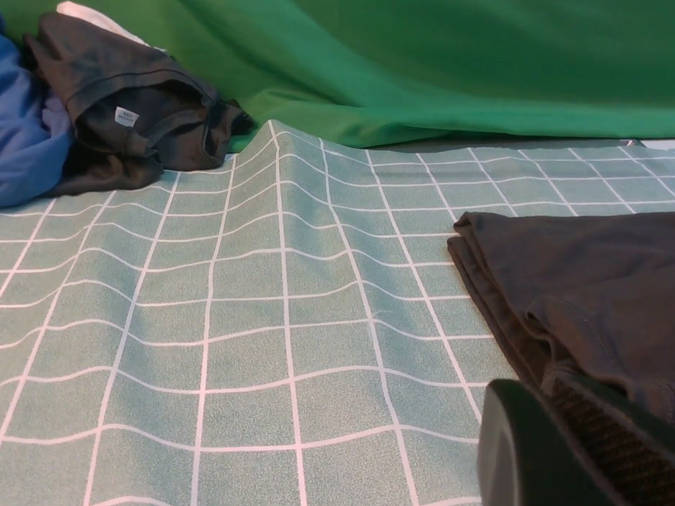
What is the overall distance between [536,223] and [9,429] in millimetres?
357

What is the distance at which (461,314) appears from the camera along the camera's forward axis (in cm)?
39.7

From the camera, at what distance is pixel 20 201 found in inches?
19.94

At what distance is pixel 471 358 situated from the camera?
0.36 m

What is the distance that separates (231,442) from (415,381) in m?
0.10

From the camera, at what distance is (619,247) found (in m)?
0.44

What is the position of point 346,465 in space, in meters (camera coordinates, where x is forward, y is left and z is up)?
(0.298, -0.004, -0.098)

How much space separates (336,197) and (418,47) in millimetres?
197

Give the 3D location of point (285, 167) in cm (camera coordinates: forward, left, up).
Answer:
(53.2, 4.2, 7.0)

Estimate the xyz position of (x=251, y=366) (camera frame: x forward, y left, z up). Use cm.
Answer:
(35.3, 4.7, -6.2)

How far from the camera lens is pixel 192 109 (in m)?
0.59

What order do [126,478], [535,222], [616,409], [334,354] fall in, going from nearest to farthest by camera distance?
[616,409] < [126,478] < [334,354] < [535,222]

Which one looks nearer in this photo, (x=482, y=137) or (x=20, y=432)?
(x=20, y=432)

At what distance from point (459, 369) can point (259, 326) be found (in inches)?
4.56

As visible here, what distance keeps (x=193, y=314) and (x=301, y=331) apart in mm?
69

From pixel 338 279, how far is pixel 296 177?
0.439 ft

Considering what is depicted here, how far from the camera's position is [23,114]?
515 millimetres

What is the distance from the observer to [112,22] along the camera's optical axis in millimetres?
574

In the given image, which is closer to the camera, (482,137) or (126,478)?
(126,478)

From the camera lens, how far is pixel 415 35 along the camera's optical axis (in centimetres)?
62.1

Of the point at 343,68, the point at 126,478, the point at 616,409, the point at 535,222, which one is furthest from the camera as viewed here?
the point at 343,68

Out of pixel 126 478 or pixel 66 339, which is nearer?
pixel 126 478

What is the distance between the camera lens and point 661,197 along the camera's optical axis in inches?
20.95
